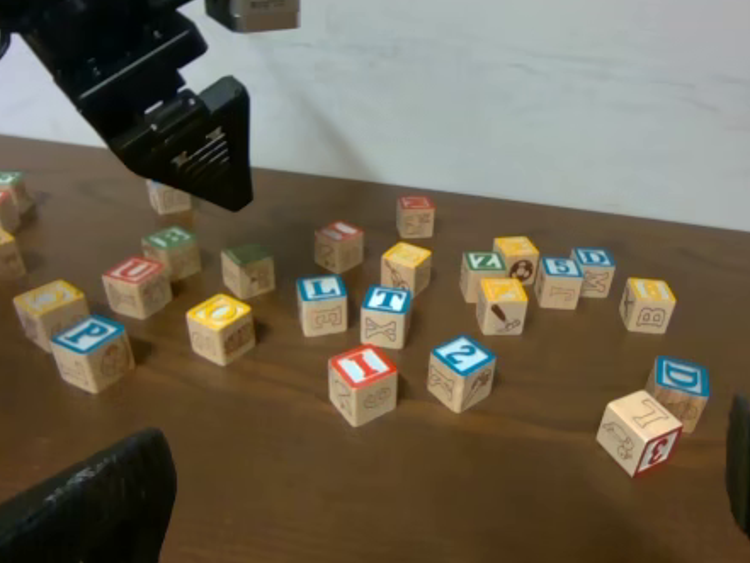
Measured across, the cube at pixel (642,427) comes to 4.4 centimetres.
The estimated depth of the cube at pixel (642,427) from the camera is 29.8 centimetres.
